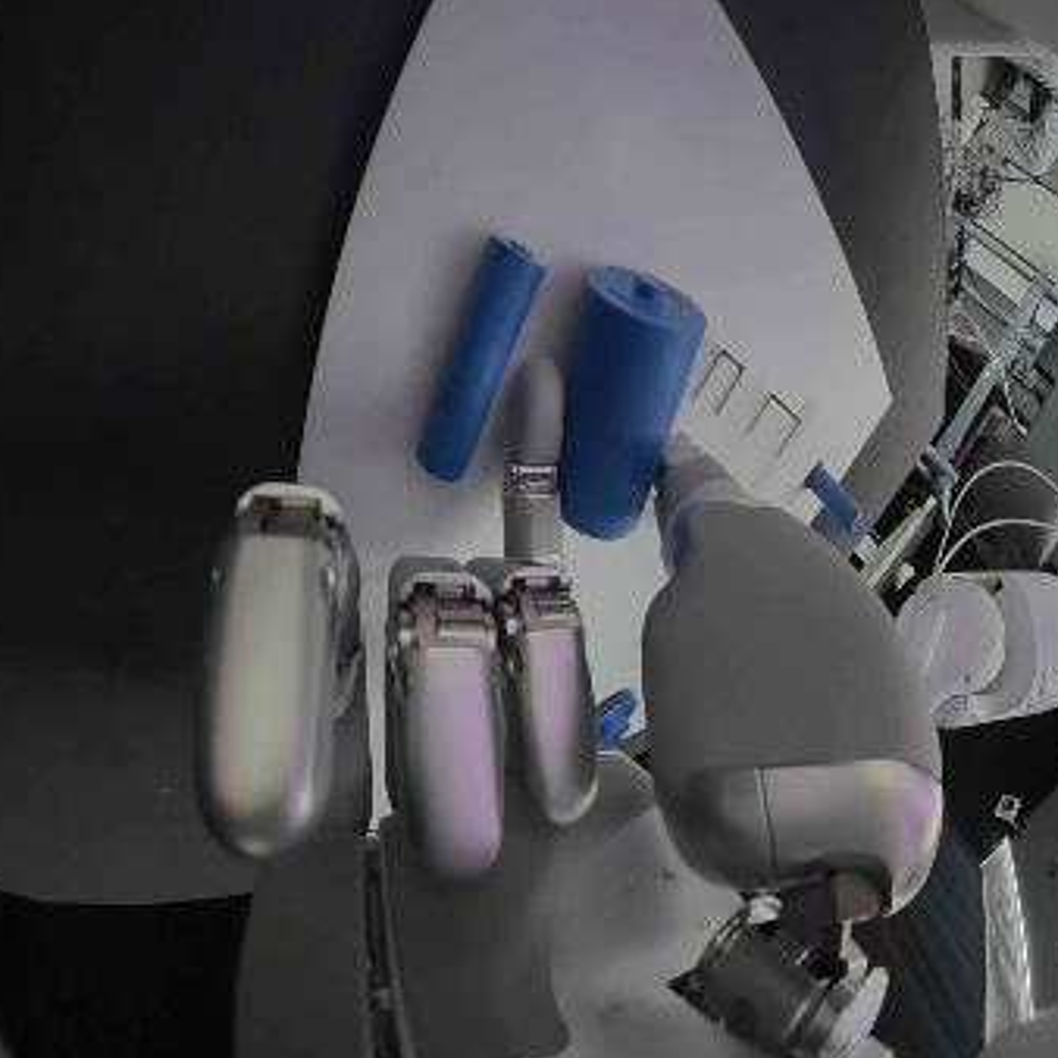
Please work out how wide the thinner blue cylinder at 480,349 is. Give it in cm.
1.5 cm

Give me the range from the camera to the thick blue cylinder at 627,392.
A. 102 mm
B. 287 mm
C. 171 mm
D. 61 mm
A

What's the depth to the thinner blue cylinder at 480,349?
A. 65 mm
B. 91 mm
B

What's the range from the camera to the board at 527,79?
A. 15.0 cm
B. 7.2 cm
B

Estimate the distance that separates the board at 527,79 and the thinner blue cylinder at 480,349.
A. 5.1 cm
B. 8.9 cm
A

